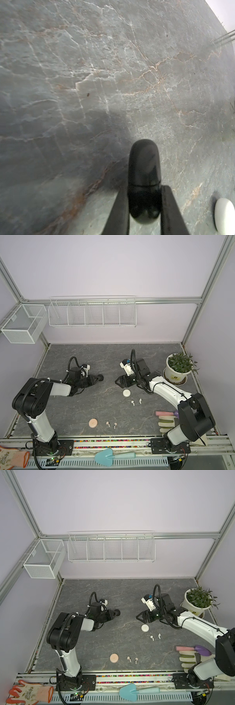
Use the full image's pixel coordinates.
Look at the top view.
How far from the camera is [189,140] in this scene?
0.198 meters

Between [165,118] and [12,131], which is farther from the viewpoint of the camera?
[165,118]

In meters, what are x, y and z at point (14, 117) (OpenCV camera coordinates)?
(-0.054, 0.000, 0.089)

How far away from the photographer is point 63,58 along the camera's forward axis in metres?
0.110

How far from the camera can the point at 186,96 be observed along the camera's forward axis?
21.2 centimetres

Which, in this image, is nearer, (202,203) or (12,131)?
(12,131)

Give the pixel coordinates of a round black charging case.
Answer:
(144, 162)

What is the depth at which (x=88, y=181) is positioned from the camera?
10.7 cm

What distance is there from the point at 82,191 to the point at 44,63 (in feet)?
0.266

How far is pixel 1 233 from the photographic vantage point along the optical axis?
80 mm

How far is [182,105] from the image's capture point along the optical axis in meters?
0.199

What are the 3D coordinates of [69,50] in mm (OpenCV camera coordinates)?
(-34, -46, 113)

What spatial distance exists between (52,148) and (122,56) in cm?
9.8

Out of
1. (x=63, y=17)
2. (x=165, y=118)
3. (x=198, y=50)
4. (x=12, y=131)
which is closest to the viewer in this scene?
(x=12, y=131)

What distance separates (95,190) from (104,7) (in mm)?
149

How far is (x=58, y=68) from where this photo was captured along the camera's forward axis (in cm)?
10.6

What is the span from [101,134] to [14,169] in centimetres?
5.3

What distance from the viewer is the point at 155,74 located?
0.568 feet
